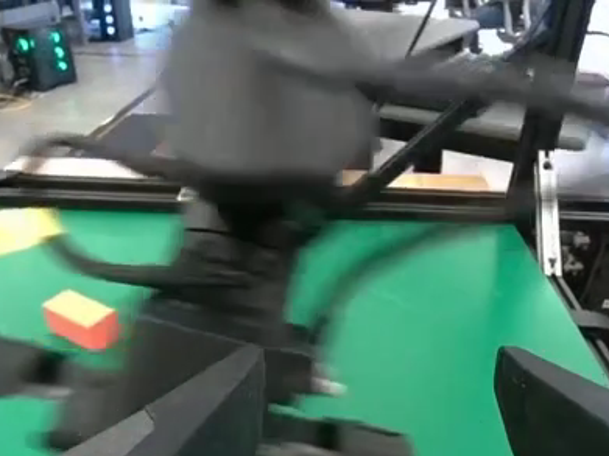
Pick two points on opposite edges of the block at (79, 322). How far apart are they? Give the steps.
Actual span ≈ 4.1 cm
Edge pixels: (70, 341), (91, 299)
Span in pixels = sqrt((91 - 70)^2 + (341 - 299)^2) = 47 px
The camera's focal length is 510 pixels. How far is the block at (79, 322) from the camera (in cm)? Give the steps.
Distance from the camera = focal length * actual span / span in pixels = 510 * 4.1 / 47 = 44.5 cm
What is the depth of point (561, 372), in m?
0.089
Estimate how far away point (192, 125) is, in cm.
14.7
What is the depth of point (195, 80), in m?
0.150
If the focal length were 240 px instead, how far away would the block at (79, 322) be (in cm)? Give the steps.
Distance from the camera = focal length * actual span / span in pixels = 240 * 4.1 / 47 = 20.9 cm
